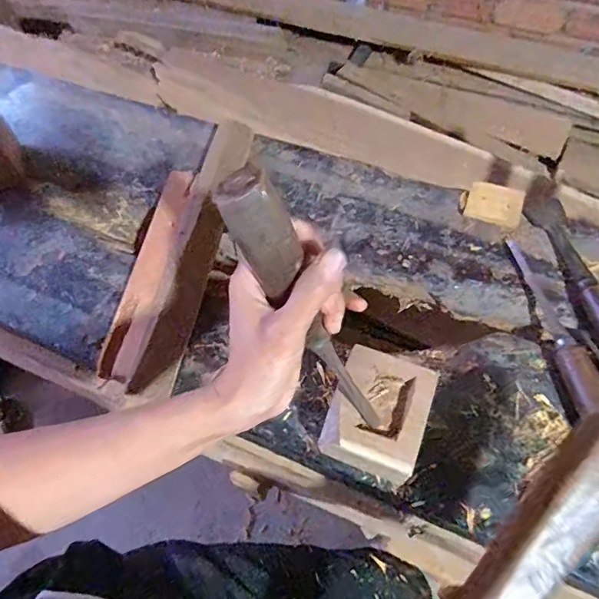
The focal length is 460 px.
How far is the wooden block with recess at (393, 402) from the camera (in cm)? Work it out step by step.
Endpoints: (400, 357), (362, 471)
Actual span ~ 11.5 cm
Span in pixels = sqrt((400 - 362)**2 + (471 - 357)**2) = 120 px
Distance from the camera = focal length * actual span / span in pixels = 460 * 11.5 / 120 = 44.1 cm
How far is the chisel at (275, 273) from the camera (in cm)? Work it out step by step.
Endpoints: (241, 167), (373, 429)
Actual span ~ 20.1 cm
Span in pixels = sqrt((373 - 241)**2 + (429 - 167)**2) = 293 px
Distance from the camera = focal length * actual span / span in pixels = 460 * 20.1 / 293 = 31.6 cm
